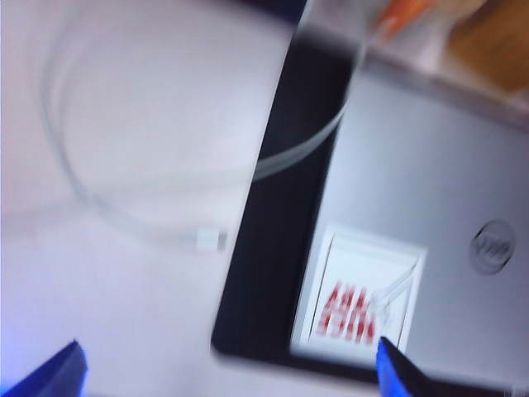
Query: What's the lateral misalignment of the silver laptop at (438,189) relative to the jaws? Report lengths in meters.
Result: 0.152 m right or so.
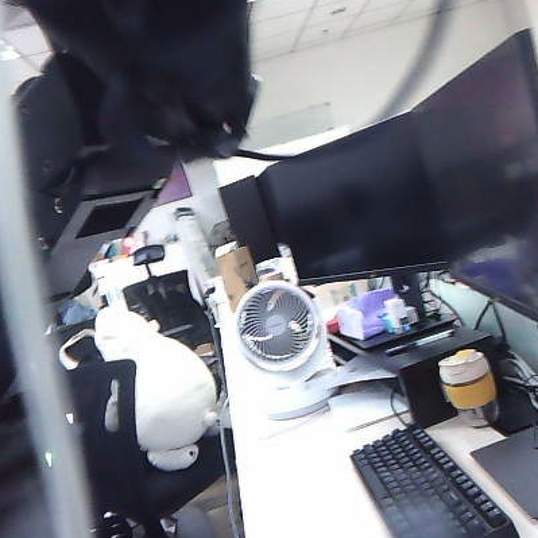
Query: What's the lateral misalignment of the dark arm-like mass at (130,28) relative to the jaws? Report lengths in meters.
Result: 0.034 m left or so.
